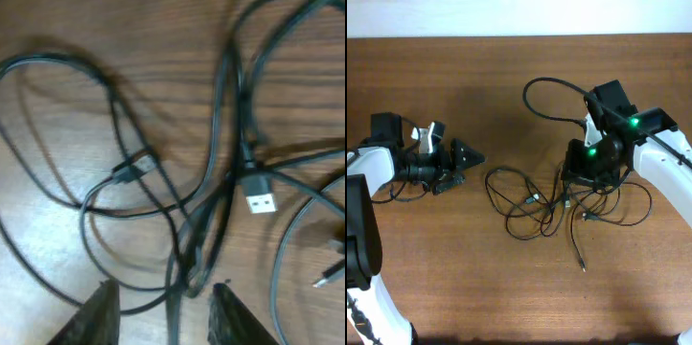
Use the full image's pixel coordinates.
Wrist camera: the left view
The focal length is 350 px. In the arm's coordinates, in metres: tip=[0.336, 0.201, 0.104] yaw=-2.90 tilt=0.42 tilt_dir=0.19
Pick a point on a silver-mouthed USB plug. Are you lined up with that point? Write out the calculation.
Silver-mouthed USB plug: pixel (259, 202)
Spot straight below the gripper: (252, 162)
Offset right in the image: about 0.007 m
Offset up in the image: about -0.022 m
Image right, in the arm's axes = (cos(yaw), sin(yaw)) = (cos(-2.90), sin(-2.90)) = (-0.971, -0.239)
Image up, in the arm's axes = (-sin(yaw), cos(yaw)) = (0.239, -0.971)
Move = offset right * image right + offset up * image up = 0.007 * (-0.971, -0.239) + (-0.022) * (0.239, -0.971) = (-0.012, 0.020) m
Target = tip + move = (0.336, 0.201) + (-0.012, 0.020) = (0.324, 0.221) m
Length of the move = sqrt((-0.012)^2 + 0.020^2) = 0.023 m
Lined up (within 0.02 m)? 0.023 >= 0.02, so no
